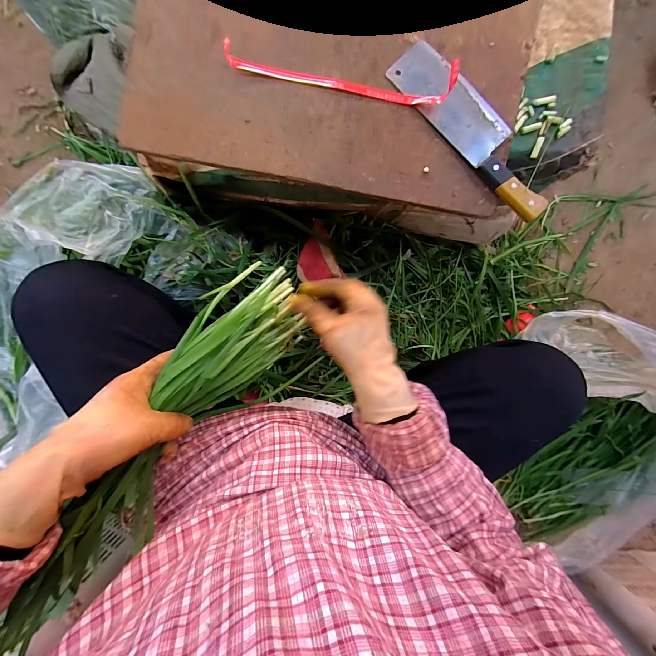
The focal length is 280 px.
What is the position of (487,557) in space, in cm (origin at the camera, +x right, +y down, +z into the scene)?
(14.3, 20.5, 24.9)

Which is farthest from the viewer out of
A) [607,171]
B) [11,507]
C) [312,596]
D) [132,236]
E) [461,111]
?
[607,171]

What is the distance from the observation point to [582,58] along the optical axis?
1.219ft

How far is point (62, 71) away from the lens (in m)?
0.610

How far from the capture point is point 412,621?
169mm

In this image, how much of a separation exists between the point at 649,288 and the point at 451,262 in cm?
59.8

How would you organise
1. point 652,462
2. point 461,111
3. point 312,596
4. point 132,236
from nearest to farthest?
1. point 312,596
2. point 461,111
3. point 132,236
4. point 652,462

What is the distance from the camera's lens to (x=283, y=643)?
0.425ft

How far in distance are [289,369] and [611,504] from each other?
0.743m

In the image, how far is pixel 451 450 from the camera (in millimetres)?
306

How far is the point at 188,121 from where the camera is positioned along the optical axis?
37.4 centimetres

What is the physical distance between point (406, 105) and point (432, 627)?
0.514 meters

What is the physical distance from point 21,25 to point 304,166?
98.9 cm

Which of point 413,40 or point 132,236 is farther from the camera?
point 132,236

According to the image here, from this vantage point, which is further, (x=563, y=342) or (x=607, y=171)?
(x=607, y=171)

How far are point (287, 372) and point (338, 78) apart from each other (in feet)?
1.471

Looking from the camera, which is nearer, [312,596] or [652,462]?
[312,596]

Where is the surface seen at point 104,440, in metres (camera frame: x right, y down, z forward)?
(-0.184, 0.093, 0.230)

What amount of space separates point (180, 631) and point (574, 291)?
97.9 cm

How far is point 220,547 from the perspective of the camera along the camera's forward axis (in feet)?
0.666

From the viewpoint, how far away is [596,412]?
1.832 ft

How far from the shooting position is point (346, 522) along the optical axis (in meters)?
0.225

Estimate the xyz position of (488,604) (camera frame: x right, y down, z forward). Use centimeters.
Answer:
(9.9, 17.0, 17.1)
